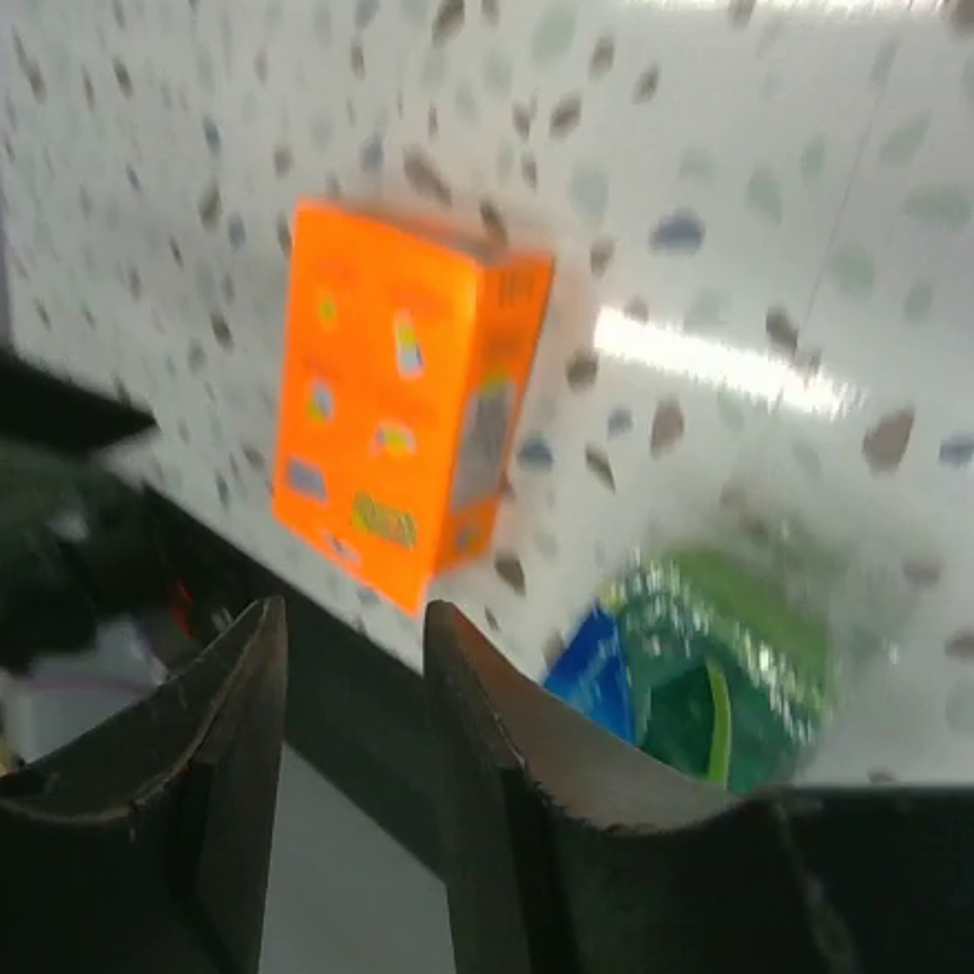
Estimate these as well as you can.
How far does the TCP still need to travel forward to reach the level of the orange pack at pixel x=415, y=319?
7.1 in.
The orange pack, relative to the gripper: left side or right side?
Right.
